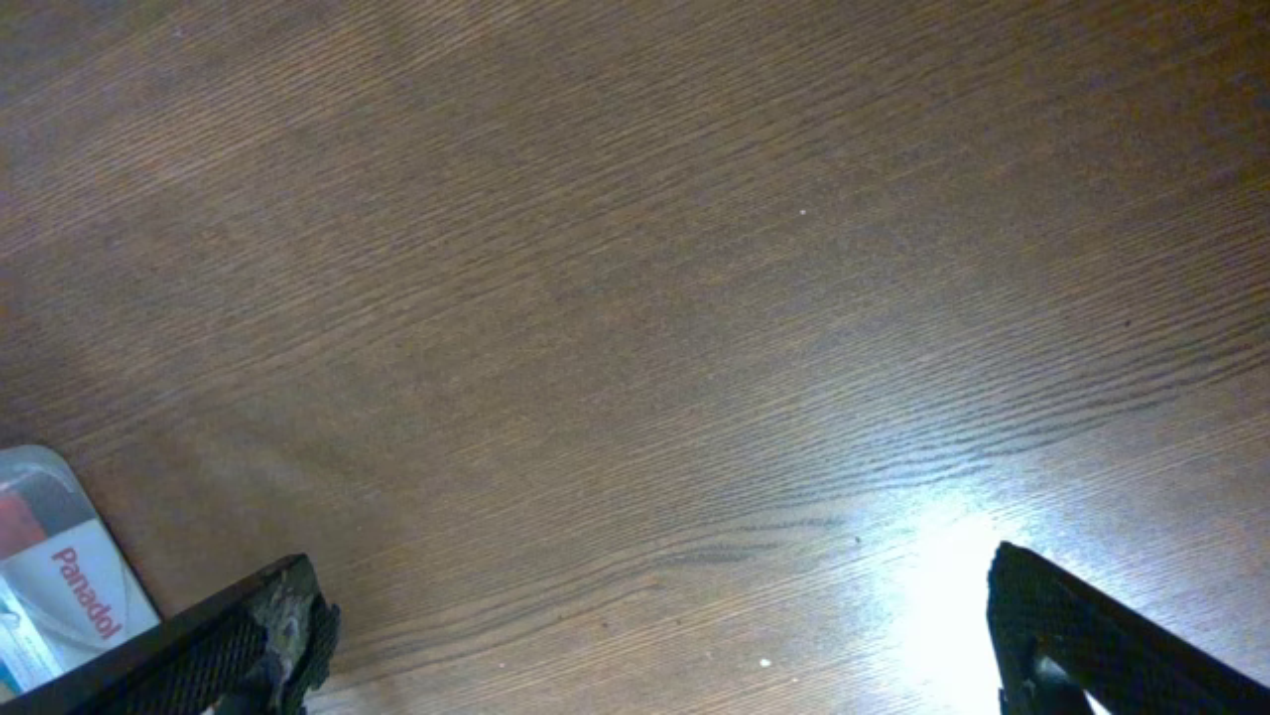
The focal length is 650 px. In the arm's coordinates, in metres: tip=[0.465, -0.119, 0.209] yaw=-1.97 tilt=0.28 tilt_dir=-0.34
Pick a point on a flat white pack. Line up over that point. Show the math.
Flat white pack: at (72, 576)
Where the gripper would land: (638, 362)
Error right in the picture ≈ -0.262 m
Error up in the picture ≈ -0.099 m
Picture right, in the arm's axes = (cos(yaw), sin(yaw)) = (cos(-1.97), sin(-1.97)) = (-0.389, -0.921)
Picture up, in the arm's axes = (-sin(yaw), cos(yaw)) = (0.921, -0.389)
Move = error right * picture right + error up * picture up = -0.262 * (-0.389, -0.921) + (-0.099) * (0.921, -0.389) = (0.011, 0.280) m
Goal = tip + move = (0.465, -0.119) + (0.011, 0.280) = (0.476, 0.161) m
Distance to move = sqrt(0.011^2 + 0.280^2) = 0.280 m
Already lined up (within 0.02 m)? 0.280 >= 0.02, so no
